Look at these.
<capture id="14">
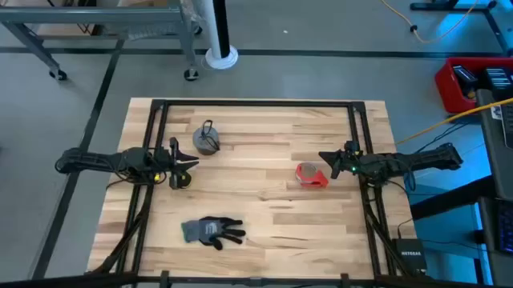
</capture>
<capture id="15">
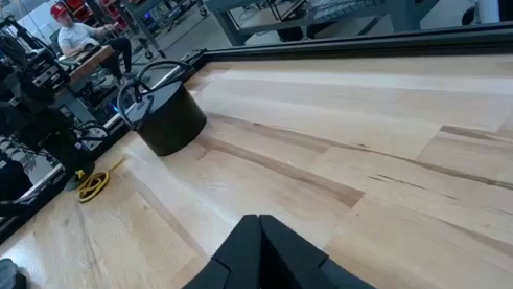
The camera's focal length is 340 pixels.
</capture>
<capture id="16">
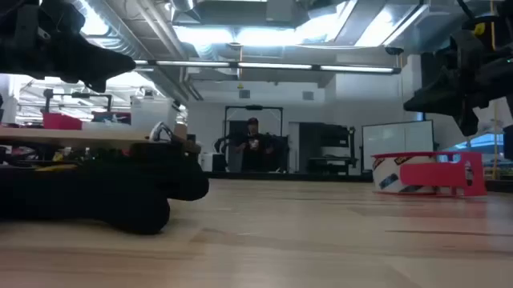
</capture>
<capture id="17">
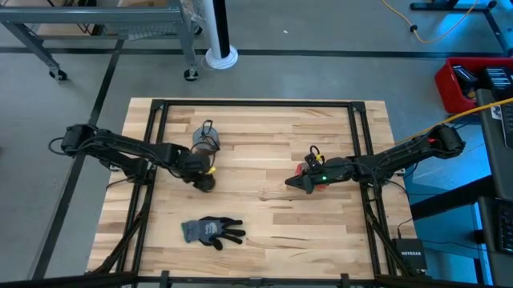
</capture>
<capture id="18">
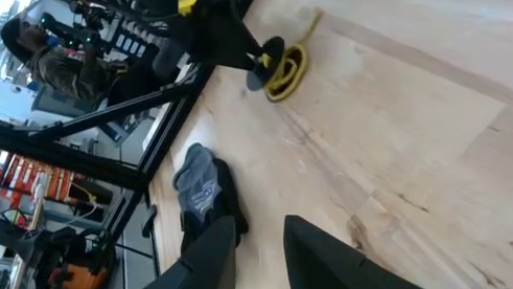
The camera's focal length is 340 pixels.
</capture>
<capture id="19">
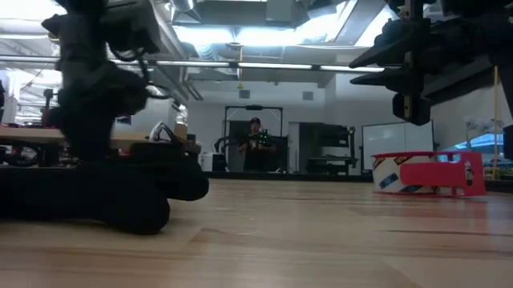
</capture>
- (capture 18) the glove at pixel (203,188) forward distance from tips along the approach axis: 31.9 cm
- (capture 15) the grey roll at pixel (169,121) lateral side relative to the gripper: left
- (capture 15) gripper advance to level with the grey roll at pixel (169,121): 39.5 cm
